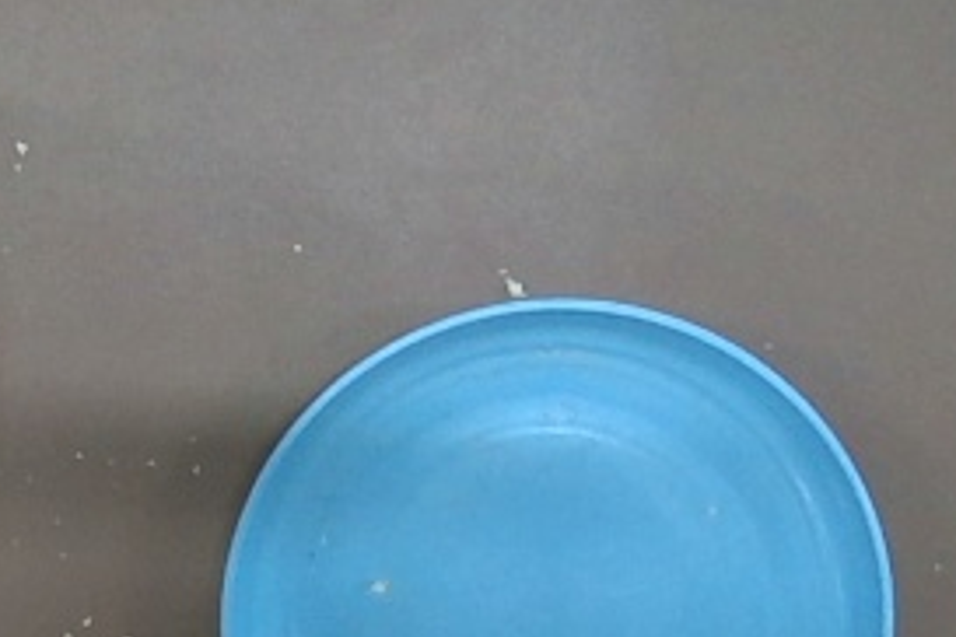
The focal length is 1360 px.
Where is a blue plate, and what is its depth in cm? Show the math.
Position in the image: (565, 589)
Edge pixels: (225, 621), (891, 621)
Size in the image = 891 - 225 = 666 px
True size ~ 19.8 cm
Distance from the camera = focal length * true size / size in the image = 1360 * 19.8 / 666 = 40.4 cm
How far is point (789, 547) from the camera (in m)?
0.41
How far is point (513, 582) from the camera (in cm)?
42.2
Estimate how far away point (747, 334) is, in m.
0.41
